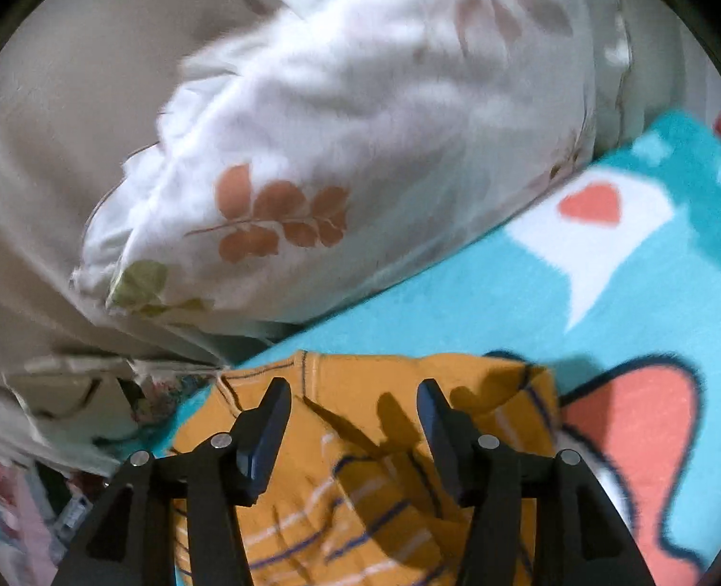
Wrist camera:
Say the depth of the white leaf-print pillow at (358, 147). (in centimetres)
Its depth is about 14.0 centimetres.
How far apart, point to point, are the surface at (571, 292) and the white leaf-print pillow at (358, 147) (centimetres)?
Just about 16.1 centimetres.
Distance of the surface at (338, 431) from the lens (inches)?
The depth is 7.9 inches.
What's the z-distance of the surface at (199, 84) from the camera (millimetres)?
The camera is 120 millimetres from the surface at (199, 84).
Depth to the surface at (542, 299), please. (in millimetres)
It's about 169 millimetres away.
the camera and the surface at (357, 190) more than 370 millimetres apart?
nope
